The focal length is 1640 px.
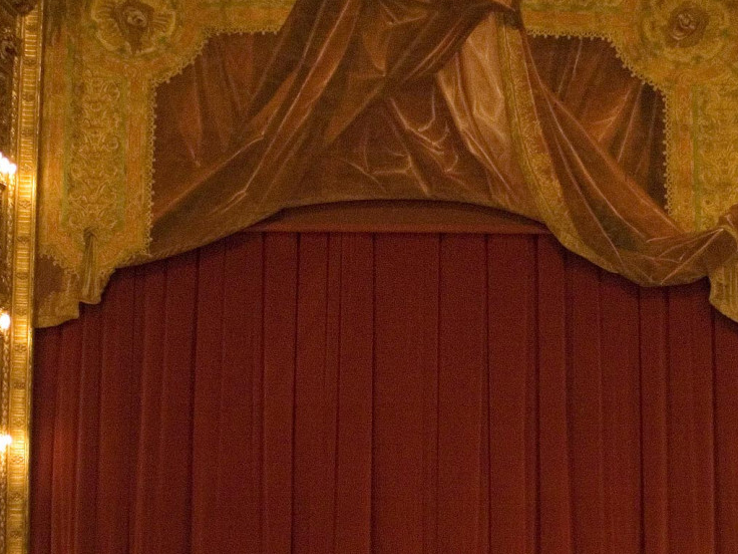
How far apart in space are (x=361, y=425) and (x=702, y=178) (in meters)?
6.52

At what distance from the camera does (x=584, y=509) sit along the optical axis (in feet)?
80.7

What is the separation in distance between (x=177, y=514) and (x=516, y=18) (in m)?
9.25

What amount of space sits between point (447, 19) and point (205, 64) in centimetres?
385

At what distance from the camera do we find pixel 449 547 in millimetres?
24421

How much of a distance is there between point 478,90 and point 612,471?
621cm

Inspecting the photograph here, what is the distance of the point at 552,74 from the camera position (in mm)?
25720

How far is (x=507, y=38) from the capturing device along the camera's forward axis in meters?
25.7

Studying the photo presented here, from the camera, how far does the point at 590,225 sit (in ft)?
81.7

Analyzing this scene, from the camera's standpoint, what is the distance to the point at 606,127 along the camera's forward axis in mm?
25504

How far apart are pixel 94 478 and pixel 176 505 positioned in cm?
133

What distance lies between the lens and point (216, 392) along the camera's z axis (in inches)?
984

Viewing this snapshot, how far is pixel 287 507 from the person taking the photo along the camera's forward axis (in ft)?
80.5

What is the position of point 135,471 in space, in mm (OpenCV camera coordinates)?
(-3506, 2920, 24761)

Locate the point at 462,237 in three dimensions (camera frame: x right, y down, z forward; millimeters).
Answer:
(1462, -617, 25623)

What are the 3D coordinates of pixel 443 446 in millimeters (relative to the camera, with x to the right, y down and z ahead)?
(1130, 2556, 24793)

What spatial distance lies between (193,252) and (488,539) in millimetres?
6325

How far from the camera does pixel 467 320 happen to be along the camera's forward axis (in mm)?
25289
